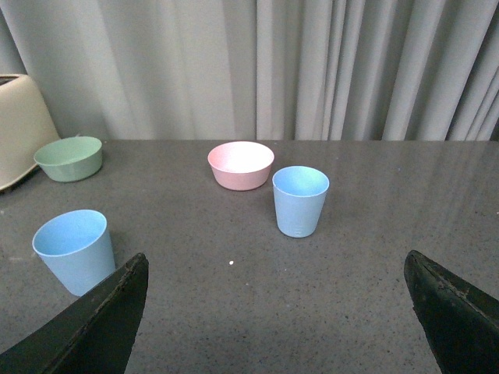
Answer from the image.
Prompt: Is the cup near [300, 186] right of the gripper or left of it?
Response: Looks like right.

Prompt: How much distance separates the camera from the cup near [300, 186]?
Response: Looks like 46.2 centimetres.

